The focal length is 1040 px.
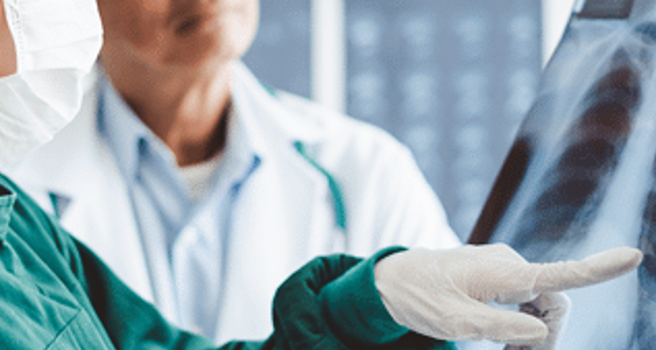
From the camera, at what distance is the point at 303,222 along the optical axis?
1.57 metres

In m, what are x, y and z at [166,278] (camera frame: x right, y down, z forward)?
(-0.23, 0.15, 1.49)

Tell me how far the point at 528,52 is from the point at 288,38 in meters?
0.53

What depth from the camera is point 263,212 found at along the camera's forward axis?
1545 mm

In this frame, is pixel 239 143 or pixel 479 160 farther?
pixel 479 160

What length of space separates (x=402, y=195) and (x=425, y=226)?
0.06 metres

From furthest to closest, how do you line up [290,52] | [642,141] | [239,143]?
[290,52] → [239,143] → [642,141]

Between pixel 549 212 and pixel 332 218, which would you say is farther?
pixel 332 218

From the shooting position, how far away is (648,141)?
0.89 meters

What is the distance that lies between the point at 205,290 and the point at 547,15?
3.72 ft

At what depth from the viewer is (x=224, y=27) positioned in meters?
1.44

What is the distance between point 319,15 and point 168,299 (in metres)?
0.92

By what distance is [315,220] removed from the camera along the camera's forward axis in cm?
156

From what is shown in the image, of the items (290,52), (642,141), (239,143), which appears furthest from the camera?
(290,52)

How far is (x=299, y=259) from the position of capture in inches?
61.1

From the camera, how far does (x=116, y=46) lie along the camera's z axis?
1491 millimetres

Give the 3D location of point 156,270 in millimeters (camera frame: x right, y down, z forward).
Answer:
(-246, 137, 1492)

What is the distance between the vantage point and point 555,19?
2.31 m

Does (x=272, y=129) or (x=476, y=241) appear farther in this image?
(x=272, y=129)

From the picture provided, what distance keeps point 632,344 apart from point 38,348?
1.50 ft

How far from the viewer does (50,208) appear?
1.45 m

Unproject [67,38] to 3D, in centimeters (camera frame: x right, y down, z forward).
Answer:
(-21, -11, 80)

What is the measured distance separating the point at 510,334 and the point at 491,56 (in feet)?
4.89
